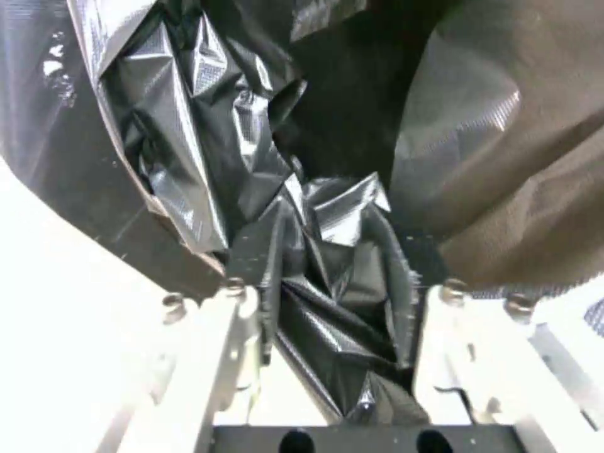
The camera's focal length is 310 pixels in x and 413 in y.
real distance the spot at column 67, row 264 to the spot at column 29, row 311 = 1.5 in.
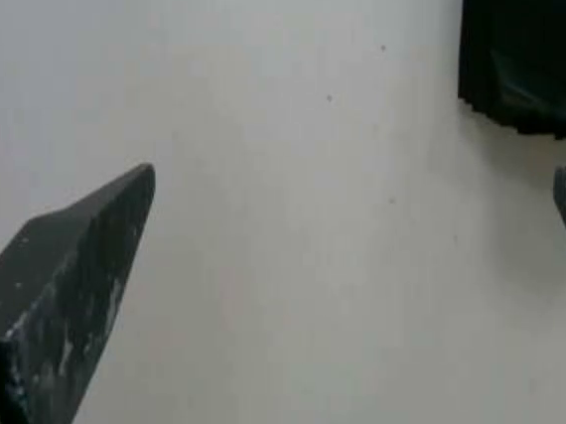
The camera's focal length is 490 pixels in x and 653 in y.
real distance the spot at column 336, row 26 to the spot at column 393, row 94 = 3.6 in.
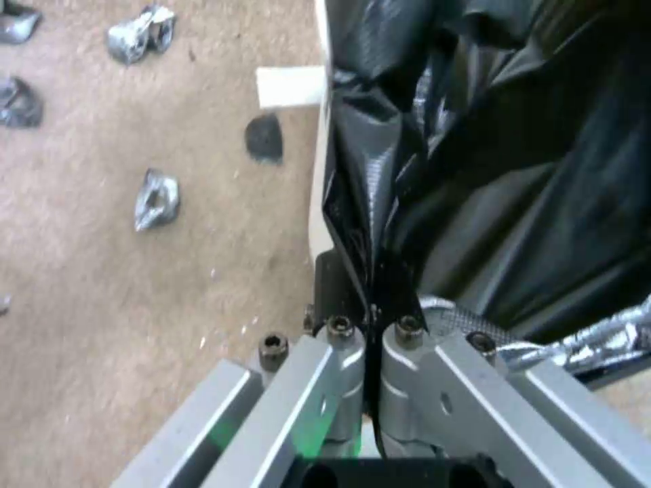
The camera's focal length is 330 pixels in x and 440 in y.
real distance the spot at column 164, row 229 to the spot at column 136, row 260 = 1.6 in.
